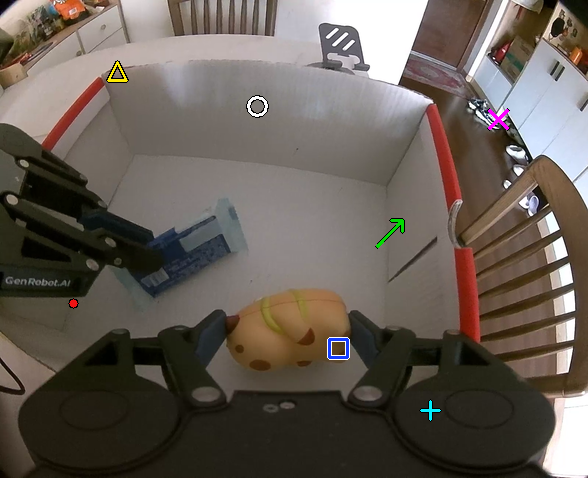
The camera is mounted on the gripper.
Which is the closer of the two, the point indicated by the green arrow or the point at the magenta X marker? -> the point indicated by the green arrow
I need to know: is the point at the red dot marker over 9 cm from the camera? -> yes
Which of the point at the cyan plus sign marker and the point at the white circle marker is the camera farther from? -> the point at the white circle marker
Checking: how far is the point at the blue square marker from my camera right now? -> approx. 13.7 cm
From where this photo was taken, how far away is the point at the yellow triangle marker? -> approx. 16.1 cm
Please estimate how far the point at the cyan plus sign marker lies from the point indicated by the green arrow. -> approx. 18.0 cm
